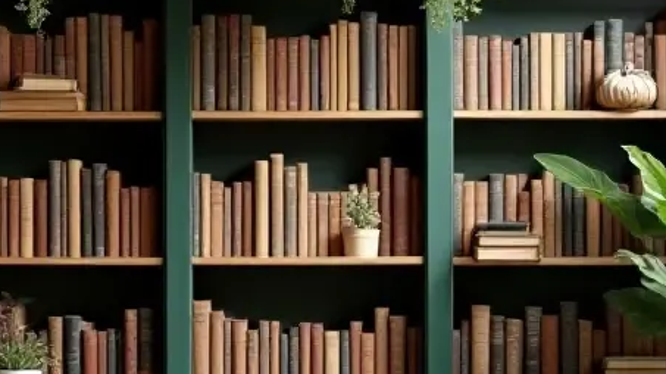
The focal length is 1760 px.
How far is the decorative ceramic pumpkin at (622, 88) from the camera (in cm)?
522.3
